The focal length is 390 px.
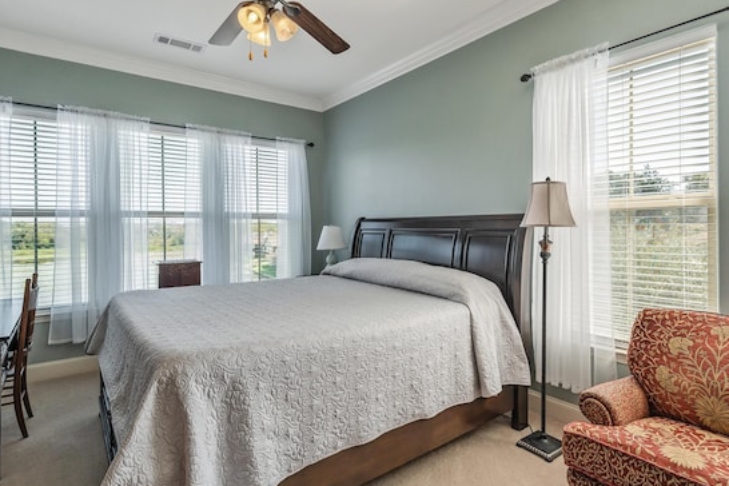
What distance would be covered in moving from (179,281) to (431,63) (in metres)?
3.26

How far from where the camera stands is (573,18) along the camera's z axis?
242cm

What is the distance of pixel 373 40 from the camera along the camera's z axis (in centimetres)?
340

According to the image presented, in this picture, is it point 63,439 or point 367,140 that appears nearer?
point 63,439

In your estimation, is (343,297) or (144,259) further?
(144,259)

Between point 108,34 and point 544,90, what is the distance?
142 inches

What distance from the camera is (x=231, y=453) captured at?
149 centimetres

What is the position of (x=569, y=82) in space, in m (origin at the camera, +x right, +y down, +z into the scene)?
(1.32, -1.04, 2.37)

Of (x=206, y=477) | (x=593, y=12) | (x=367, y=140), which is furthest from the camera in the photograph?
(x=367, y=140)

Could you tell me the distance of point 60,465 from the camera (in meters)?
2.31

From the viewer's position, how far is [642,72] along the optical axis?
212 cm

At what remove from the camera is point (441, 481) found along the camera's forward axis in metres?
2.02

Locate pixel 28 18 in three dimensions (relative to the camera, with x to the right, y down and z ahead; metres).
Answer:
(-2.66, -1.80, 3.17)

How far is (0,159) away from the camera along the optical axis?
3460 mm

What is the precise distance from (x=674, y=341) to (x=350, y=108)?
4.02m

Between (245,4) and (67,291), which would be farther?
(67,291)

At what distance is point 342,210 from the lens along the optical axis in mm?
4954

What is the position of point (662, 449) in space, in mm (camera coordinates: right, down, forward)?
(1058, 728, 1335)

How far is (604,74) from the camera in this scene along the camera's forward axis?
2.23 meters

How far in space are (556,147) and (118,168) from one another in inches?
154

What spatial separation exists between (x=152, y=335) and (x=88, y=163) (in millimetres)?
2766

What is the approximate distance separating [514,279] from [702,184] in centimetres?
114

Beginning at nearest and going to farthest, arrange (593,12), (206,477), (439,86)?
(206,477) < (593,12) < (439,86)
